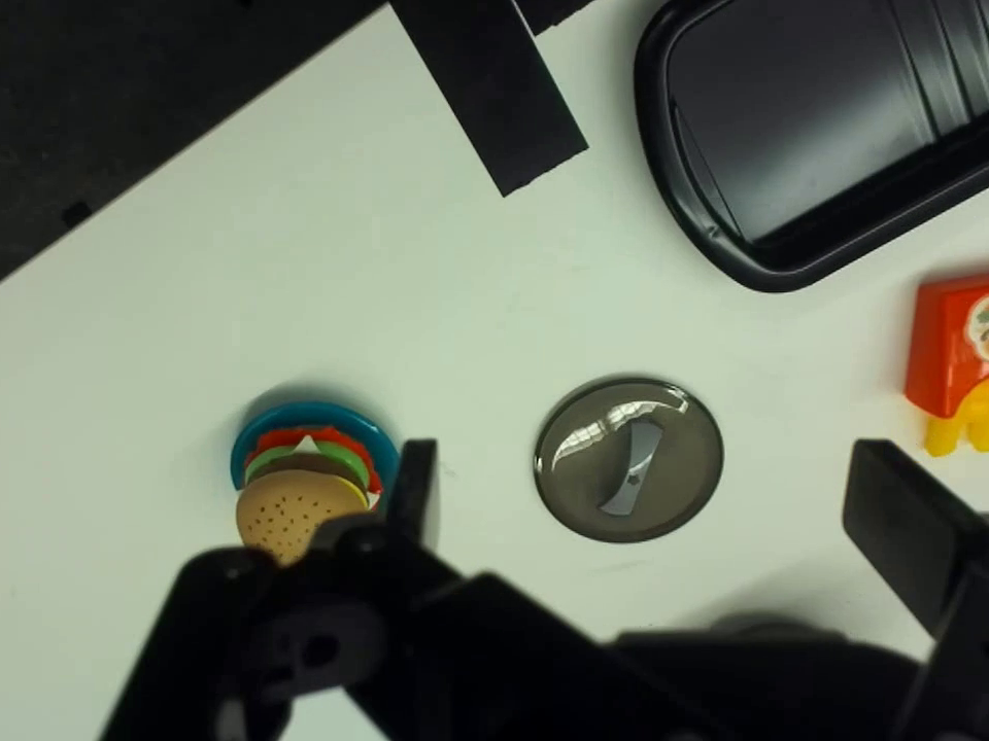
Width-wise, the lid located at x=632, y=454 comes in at eleven centimetres.
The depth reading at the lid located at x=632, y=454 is forty-four centimetres.
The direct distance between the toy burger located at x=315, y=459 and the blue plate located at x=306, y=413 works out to three centimetres.
